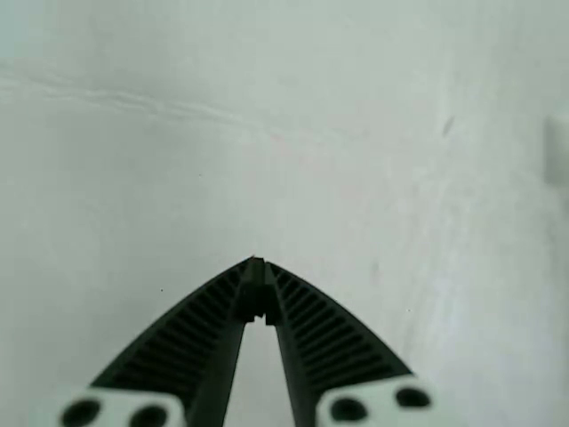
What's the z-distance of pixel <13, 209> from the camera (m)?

0.282 m

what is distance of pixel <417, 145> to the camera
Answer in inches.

8.9 in

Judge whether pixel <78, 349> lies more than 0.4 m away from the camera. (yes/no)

no

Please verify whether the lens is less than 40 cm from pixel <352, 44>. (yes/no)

yes

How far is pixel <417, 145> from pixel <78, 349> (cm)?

25.7 cm

